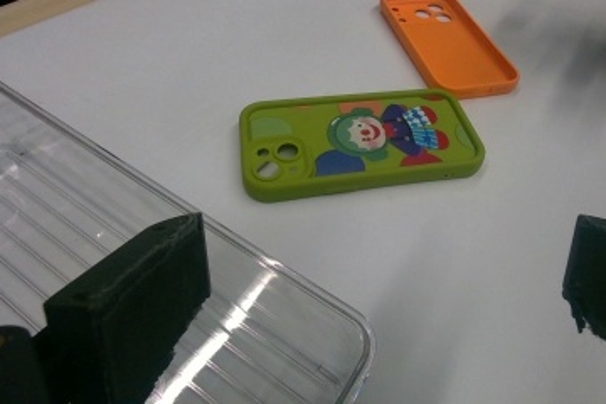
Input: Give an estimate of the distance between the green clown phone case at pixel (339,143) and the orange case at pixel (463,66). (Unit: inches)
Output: 6.0 in.
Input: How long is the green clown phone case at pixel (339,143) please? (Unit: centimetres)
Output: 14.8 cm.
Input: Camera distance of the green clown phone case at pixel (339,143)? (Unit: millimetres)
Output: 226 mm.
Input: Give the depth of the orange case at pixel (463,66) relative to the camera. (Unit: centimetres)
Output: 30.6 cm.
